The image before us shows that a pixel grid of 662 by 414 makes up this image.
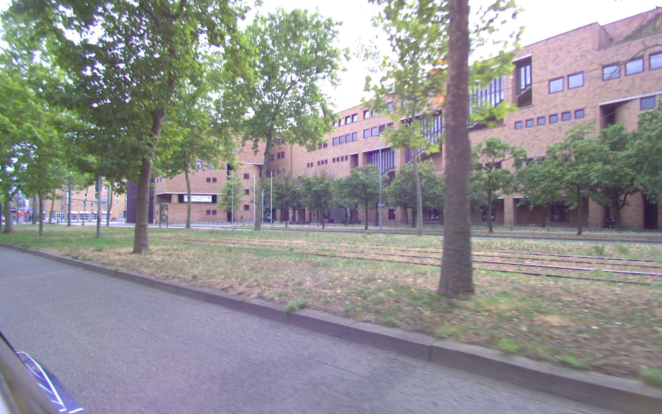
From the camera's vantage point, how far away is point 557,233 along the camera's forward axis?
2573cm

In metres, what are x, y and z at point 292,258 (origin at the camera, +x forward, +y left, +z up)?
(10.44, 1.16, -1.49)

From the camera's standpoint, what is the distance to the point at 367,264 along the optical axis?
354 inches

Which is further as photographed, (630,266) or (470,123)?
(630,266)

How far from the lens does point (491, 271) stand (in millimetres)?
7960

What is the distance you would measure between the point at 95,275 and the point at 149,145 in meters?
4.41

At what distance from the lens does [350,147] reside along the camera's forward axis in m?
63.4

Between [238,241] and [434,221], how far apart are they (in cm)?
4019

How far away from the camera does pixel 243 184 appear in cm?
7514

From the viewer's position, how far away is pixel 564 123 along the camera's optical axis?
37782 millimetres

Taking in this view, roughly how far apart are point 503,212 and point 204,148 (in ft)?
123

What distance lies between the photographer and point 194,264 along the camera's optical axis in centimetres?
929

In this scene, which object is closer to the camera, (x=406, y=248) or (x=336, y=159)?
(x=406, y=248)

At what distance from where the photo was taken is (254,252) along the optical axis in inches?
496

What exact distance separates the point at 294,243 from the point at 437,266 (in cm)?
1039

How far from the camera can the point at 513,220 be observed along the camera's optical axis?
41698 millimetres

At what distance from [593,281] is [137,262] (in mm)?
10872

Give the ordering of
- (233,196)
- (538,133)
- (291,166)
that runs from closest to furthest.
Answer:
(538,133) < (233,196) < (291,166)

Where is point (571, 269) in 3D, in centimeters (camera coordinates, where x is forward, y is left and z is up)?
(837, -570, -144)

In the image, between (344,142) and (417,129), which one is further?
(344,142)

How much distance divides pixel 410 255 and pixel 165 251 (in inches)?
357

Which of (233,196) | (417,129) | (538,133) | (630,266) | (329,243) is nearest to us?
(417,129)

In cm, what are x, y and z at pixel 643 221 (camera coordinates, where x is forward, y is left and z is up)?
(3289, -2894, -132)
